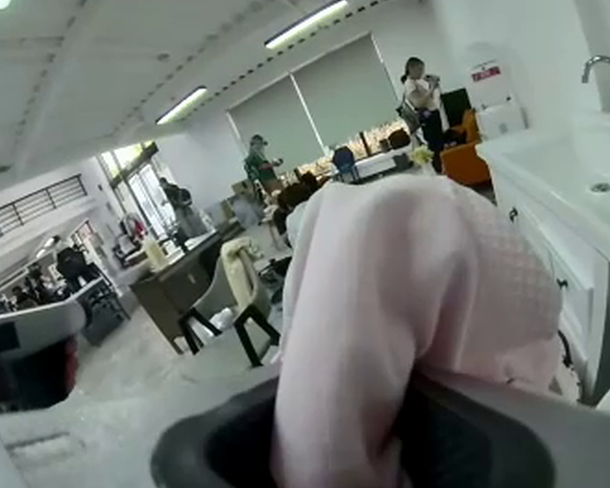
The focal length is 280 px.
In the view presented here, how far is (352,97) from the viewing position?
489.8 centimetres

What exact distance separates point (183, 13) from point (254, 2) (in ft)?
2.877

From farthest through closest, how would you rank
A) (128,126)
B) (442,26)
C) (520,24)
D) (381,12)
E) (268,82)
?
(268,82) → (128,126) → (381,12) → (442,26) → (520,24)

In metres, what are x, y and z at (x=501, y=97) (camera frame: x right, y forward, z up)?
(1.393, 1.545, 1.064)

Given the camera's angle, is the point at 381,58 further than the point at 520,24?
Yes

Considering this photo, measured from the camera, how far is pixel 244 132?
5.792 m

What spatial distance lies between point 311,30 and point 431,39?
213.4 cm

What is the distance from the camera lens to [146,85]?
360.8 centimetres

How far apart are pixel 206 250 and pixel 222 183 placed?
13.685 ft

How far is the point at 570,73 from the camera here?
0.762m

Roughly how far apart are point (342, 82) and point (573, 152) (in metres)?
4.910

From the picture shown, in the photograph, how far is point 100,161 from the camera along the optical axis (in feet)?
16.769

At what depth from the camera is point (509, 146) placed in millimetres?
915

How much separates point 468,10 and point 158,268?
3434mm

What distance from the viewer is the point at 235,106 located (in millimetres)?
5618

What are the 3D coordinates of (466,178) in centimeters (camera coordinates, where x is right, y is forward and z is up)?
(161.1, 245.3, 65.5)

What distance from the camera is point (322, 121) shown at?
5.336 metres

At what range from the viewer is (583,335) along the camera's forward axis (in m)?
0.445

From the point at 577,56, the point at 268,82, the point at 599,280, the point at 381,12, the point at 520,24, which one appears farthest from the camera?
the point at 268,82

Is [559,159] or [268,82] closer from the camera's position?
[559,159]

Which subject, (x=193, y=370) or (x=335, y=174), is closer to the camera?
(x=193, y=370)

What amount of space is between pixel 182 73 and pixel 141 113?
121.4 centimetres

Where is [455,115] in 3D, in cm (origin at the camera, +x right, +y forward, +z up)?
(233.4, 372.2, 203.5)
